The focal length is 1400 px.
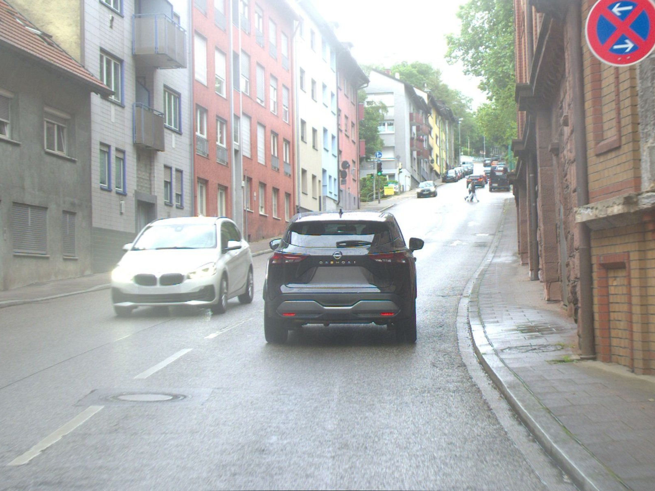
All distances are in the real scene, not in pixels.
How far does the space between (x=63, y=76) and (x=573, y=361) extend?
2440 cm

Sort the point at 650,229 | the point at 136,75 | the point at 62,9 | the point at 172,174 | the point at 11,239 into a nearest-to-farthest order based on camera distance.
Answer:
the point at 650,229 → the point at 11,239 → the point at 62,9 → the point at 136,75 → the point at 172,174

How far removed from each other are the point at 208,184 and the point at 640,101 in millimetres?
40064

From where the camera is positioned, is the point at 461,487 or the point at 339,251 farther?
the point at 339,251

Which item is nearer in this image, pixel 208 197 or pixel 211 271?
pixel 211 271

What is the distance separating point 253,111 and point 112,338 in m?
42.6

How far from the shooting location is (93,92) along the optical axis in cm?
3814

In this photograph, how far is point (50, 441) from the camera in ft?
31.9

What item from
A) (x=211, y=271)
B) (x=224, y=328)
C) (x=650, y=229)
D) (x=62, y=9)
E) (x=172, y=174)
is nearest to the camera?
(x=650, y=229)

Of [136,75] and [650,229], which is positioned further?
[136,75]

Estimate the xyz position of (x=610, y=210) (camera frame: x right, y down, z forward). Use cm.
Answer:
(252, -31, 1252)

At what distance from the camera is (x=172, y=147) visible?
46104 millimetres

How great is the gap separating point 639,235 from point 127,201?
3035cm

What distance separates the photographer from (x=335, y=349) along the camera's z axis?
628 inches

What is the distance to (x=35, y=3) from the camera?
39.2 metres

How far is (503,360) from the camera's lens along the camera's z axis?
14.0 m

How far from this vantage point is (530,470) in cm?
876

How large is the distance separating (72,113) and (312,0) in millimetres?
39421

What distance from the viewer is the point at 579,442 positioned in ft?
29.8

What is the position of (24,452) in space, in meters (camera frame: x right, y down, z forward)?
(-2.02, 1.37, 9.35)

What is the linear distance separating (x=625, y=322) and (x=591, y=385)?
4.69 feet

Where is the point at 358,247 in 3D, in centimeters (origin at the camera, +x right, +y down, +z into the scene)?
(35, 2, 1578)

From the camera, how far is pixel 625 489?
7531mm
